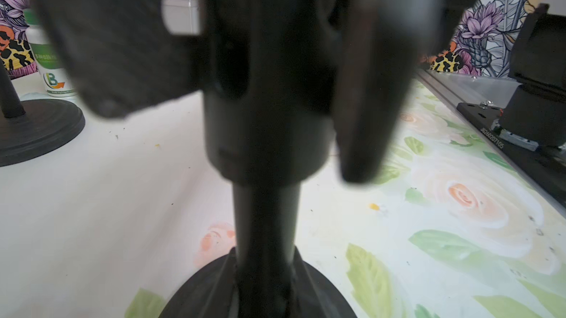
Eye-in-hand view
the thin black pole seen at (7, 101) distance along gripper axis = 7.1 inches
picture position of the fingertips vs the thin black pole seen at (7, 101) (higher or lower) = lower
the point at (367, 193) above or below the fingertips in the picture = above
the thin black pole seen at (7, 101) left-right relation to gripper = left
